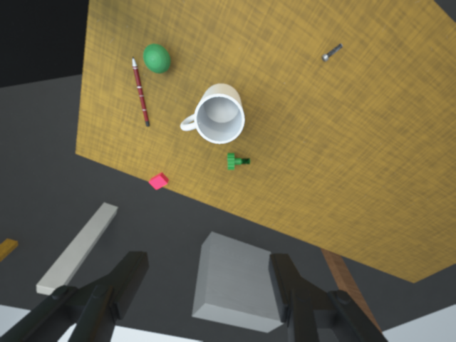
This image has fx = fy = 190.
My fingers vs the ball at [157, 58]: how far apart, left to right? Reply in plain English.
Seen from the wrist camera, the ball at [157, 58] is offset from the fingertips by 10.4 cm to the left.
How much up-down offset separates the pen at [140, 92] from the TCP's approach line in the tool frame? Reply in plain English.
Looking through the wrist camera, the vertical separation between the gripper's forward line and the pen at [140, 92] is 9.8 cm up.
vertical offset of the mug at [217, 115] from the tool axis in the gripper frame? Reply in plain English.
In tool coordinates, the vertical delta from the gripper's pointing axis to the mug at [217, 115] is 5.8 cm up.
